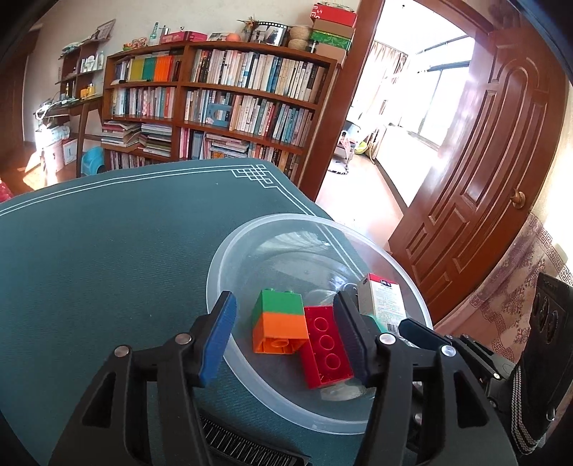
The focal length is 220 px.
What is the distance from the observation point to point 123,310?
14.7cm

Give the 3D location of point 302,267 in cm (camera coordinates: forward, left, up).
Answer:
(23.9, -2.2, -3.0)

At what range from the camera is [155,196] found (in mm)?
271

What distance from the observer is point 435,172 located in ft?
4.048

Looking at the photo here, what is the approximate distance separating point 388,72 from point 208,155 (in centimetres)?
423.2

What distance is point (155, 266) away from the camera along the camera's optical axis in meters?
0.191

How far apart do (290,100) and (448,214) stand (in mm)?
1060

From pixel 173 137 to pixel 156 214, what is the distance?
1209 millimetres

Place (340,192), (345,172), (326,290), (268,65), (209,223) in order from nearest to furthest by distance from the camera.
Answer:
(326,290), (209,223), (268,65), (340,192), (345,172)

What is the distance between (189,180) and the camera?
1.059 feet

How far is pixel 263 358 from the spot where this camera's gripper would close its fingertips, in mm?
60

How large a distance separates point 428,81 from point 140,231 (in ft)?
13.094

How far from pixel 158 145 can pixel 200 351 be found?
1546 millimetres

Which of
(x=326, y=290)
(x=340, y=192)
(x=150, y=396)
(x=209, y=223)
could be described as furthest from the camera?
(x=340, y=192)

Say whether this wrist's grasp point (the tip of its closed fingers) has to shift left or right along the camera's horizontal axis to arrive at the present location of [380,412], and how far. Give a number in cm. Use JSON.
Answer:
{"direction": "right", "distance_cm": 2.8}

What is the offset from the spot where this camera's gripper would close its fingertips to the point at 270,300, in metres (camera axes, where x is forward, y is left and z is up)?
(0.022, 0.008, -0.009)

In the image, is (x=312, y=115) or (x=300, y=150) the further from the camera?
(x=300, y=150)

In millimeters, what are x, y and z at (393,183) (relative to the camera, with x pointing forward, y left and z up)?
(3056, -1733, 869)

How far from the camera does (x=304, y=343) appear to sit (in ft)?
0.472

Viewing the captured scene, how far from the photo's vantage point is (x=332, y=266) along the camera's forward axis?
0.838ft

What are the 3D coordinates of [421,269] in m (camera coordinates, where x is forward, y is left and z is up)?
(1.116, -0.827, -0.181)

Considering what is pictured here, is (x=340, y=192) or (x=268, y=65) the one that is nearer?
(x=268, y=65)

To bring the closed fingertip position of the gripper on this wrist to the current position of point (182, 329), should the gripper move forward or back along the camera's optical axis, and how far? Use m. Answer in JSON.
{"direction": "forward", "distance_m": 0.025}

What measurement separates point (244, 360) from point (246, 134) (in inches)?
46.84

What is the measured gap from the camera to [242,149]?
46.31 inches

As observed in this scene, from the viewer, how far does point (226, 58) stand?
86.7 cm
